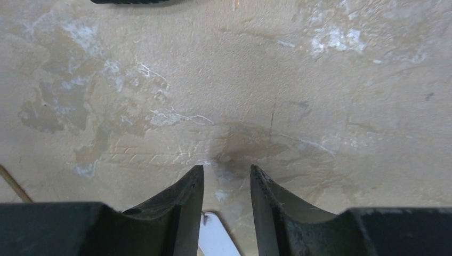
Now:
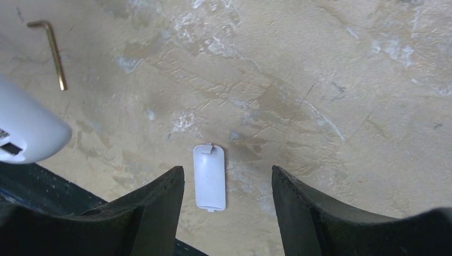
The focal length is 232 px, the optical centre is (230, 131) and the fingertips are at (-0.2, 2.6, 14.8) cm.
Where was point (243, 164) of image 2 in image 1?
[244, 219]
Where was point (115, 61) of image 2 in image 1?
[74, 172]
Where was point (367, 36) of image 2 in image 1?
[302, 39]
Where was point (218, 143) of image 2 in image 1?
[208, 209]
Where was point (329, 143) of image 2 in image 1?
[320, 163]
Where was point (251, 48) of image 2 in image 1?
[192, 105]
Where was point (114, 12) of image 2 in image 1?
[50, 128]
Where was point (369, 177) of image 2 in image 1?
[381, 179]
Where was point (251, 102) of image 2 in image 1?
[220, 156]
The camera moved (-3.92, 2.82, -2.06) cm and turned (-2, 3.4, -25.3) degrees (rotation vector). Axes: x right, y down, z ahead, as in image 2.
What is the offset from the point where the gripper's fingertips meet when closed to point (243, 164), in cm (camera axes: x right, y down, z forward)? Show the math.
Match in image 1: (244, 219)
Lens distortion: small
Corrected for the turn = (244, 219) rotated by (2, -3.4, 25.3) degrees = (194, 205)
Disparity in x = 194 - 243 = -49 px
Pixels from centre = 194 - 230 = -36 px
Depth = (focal length * move right - pixels from centre * move ahead) / disparity = (232 * (-3.92) - (-36) * (-2.06)) / (-49) = (-909.44 - 74.16) / (-49) = -983.6 / (-49) = 20.1 cm
Right of the camera = (x - centre x) * depth / focal length = (243 - 230) * 20.1 / 232 = 1.1 cm
Down from the camera = (y - centre y) * depth / focal length = (164 - 131) * 20.1 / 232 = 2.9 cm
From the fingertips = (right, down, depth) - fingertips = (1.1, 2.9, 20.1) - (-0.2, 2.6, 14.8) = (1.3, 0.3, 5.3) cm
Would the fingertips close on that exact spot? no
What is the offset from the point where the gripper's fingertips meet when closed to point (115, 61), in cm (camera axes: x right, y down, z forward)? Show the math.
Match in image 1: (74, 172)
Lens distortion: small
Corrected for the turn = (74, 172) rotated by (2, -3.4, 25.3) degrees = (53, 89)
Disparity in x = 53 - 115 = -62 px
Pixels from centre = 53 - 230 = -177 px
Depth = (focal length * move right - pixels from centre * move ahead) / disparity = (232 * (-3.92) - (-177) * (-2.06)) / (-62) = (-909.44 - 364.62) / (-62) = -1274.06 / (-62) = 20.5 cm
Right of the camera = (x - centre x) * depth / focal length = (115 - 230) * 20.5 / 232 = -10.2 cm
Down from the camera = (y - centre y) * depth / focal length = (61 - 131) * 20.5 / 232 = -6.2 cm
From the fingertips = (right, down, depth) - fingertips = (-10.2, -6.2, 20.5) - (-0.2, 2.6, 14.8) = (-10.0, -8.8, 5.7) cm
Would the fingertips close on that exact spot? no
